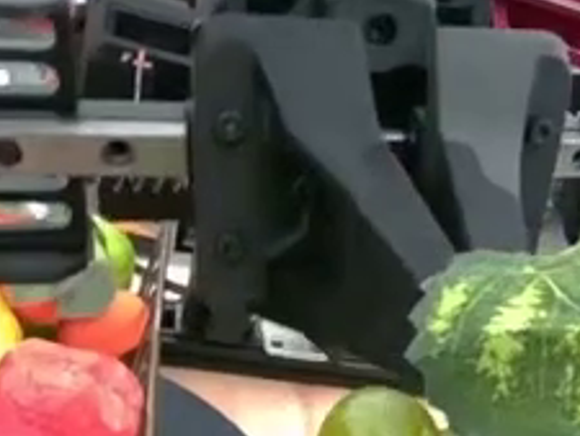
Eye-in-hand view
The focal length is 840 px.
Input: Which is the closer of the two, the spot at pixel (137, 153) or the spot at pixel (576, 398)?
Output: the spot at pixel (576, 398)
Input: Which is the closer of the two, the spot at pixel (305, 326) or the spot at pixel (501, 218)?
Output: the spot at pixel (501, 218)
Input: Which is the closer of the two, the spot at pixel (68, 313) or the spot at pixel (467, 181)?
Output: the spot at pixel (467, 181)
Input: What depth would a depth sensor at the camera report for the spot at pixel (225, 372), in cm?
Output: 61.3 centimetres
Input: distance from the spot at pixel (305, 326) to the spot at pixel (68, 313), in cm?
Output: 24.2 centimetres
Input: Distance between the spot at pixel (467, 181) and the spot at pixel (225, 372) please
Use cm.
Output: 49.1 centimetres
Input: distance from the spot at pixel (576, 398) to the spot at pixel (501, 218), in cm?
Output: 5.9 centimetres
